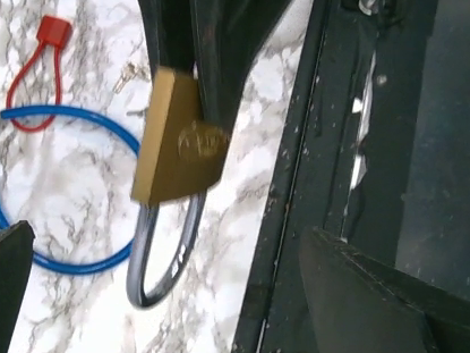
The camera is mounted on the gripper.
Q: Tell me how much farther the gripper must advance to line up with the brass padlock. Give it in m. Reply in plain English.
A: Something like 0.036 metres.
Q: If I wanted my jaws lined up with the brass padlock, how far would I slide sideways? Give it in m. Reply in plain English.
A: 0.006 metres right.
